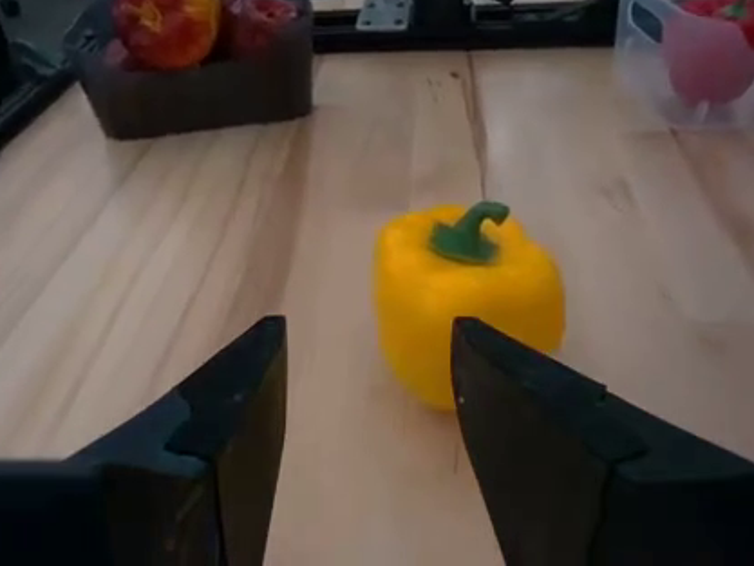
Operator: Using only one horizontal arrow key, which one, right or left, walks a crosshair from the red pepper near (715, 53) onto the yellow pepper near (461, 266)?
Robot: Left
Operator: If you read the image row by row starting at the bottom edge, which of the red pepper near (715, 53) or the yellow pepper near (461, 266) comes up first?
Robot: The yellow pepper
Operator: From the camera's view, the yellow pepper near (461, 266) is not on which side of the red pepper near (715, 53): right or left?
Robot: Right
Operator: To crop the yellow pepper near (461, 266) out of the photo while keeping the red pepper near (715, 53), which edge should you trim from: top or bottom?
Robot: Bottom
